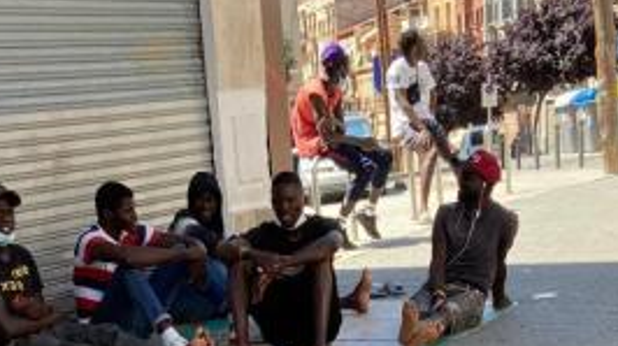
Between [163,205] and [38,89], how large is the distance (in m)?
1.31

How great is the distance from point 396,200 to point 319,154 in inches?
312

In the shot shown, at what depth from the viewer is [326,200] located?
61.4 ft

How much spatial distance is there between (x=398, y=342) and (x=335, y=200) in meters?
13.5

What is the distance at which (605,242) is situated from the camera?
782 centimetres

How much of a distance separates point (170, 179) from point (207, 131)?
0.52 metres

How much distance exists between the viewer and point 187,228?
5.70m

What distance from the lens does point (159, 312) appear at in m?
5.00

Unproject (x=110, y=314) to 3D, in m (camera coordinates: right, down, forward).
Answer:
(-1.11, 0.79, 5.18)

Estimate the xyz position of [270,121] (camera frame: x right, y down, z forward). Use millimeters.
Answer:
(-315, -420, 7565)

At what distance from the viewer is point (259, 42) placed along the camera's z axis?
7.08 metres

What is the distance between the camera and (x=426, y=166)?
971cm

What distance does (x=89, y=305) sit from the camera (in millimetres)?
5273

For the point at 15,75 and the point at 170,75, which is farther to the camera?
the point at 170,75

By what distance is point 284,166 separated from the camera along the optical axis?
7.89m

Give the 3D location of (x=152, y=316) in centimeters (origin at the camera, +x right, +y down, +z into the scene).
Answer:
(-84, 77, 500)

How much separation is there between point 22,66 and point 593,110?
26.6 meters

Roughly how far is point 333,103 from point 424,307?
344cm

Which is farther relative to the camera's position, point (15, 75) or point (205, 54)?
point (205, 54)

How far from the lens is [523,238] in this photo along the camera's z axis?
8415mm
